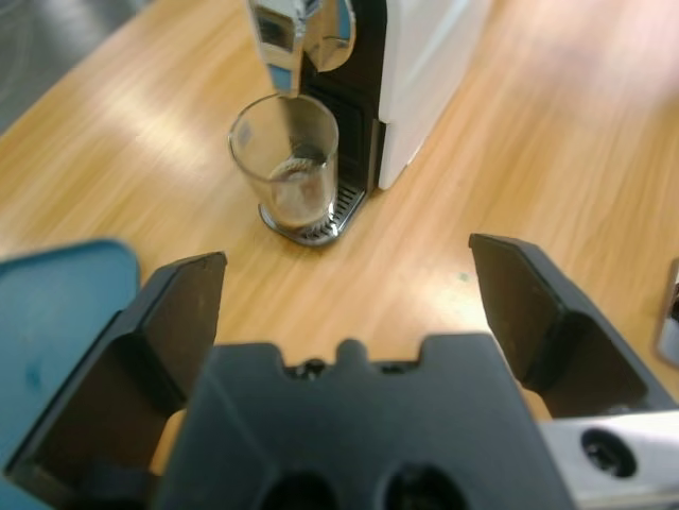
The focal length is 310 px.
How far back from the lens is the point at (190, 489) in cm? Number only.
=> 4.0
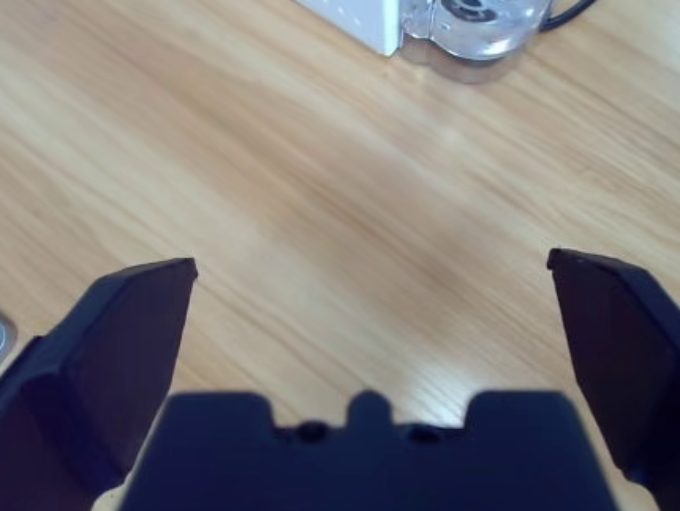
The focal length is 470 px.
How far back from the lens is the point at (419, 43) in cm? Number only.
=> 27.8
